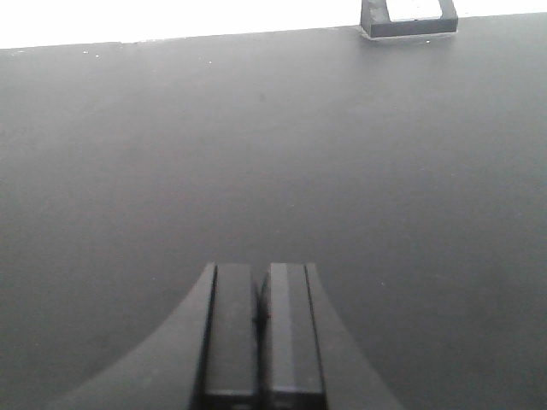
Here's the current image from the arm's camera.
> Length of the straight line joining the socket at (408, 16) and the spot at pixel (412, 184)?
48.5 cm
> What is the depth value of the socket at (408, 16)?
74.0 cm
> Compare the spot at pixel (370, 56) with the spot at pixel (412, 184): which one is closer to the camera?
the spot at pixel (412, 184)
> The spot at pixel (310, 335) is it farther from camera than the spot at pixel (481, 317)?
no
